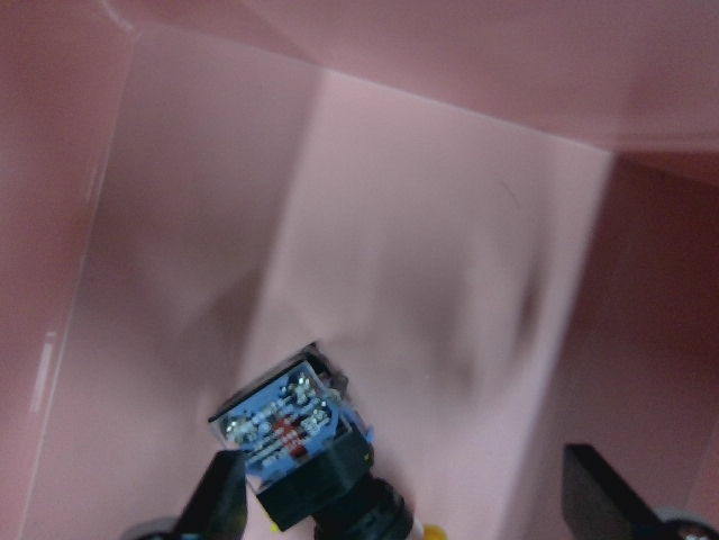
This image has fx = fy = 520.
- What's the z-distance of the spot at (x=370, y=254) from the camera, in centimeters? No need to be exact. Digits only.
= 17
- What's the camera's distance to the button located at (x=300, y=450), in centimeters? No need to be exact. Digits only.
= 14
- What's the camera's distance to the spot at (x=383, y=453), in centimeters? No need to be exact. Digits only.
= 17
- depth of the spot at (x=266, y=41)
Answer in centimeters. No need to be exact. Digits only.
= 16
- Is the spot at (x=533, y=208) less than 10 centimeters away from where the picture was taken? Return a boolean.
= False
